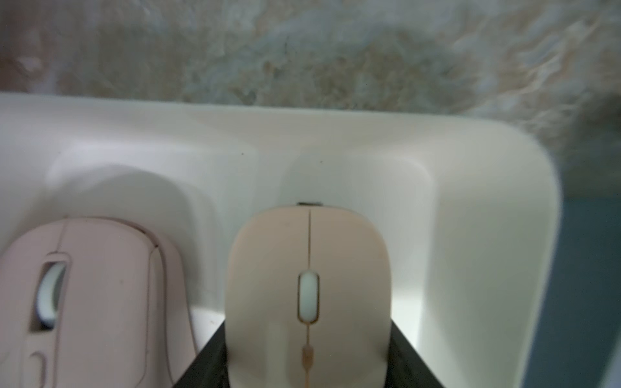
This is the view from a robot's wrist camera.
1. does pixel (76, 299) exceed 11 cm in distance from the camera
No.
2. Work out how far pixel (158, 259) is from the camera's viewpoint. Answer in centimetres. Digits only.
7.9
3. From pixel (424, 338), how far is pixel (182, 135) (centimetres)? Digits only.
13.5
